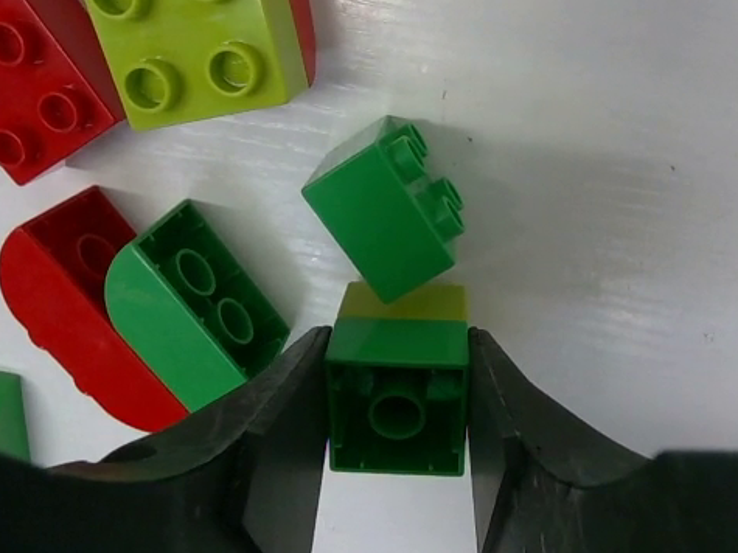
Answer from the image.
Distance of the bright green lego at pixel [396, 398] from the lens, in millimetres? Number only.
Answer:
139
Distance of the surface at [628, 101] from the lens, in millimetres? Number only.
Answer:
139
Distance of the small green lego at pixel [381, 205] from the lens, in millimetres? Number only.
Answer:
125
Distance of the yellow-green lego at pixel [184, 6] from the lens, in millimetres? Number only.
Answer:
107
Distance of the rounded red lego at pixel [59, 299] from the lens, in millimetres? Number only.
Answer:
146
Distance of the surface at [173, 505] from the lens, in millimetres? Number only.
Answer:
57
